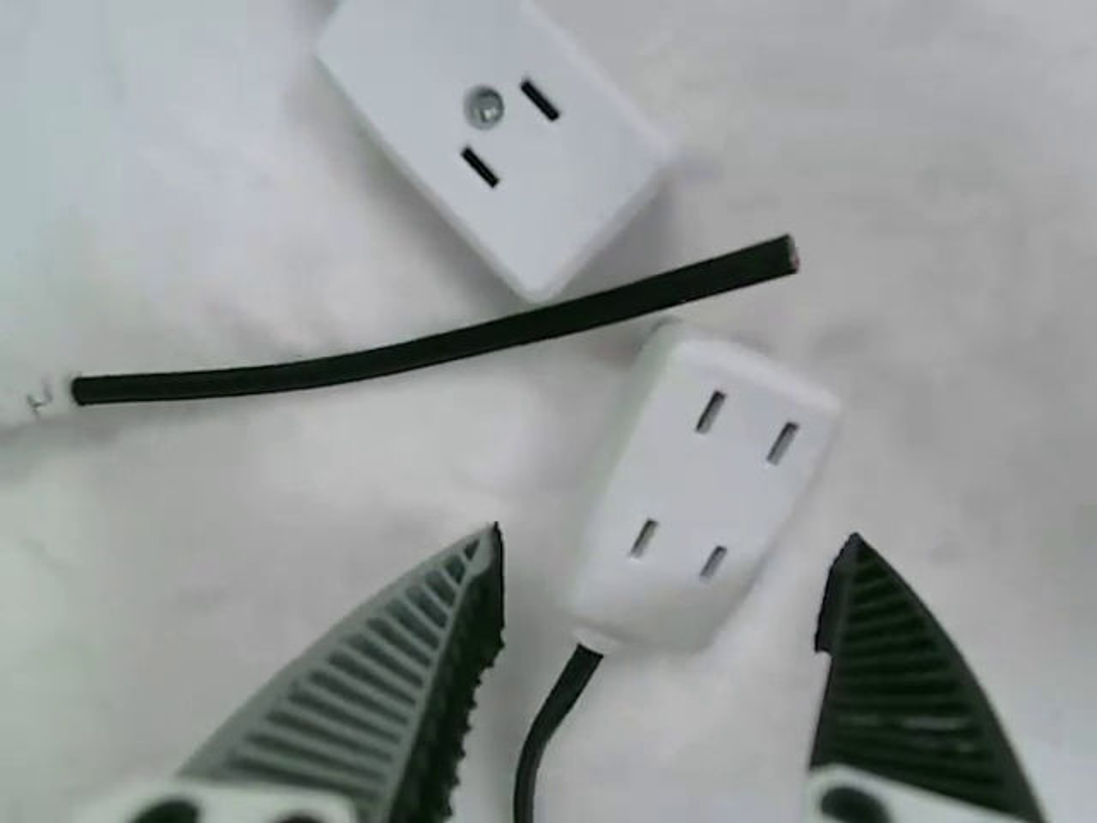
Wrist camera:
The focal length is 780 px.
How much jaw opening does the socket block require? Answer: 32 millimeters
How far does the socket block lie from the point of view of this shot? Answer: 128 millimeters
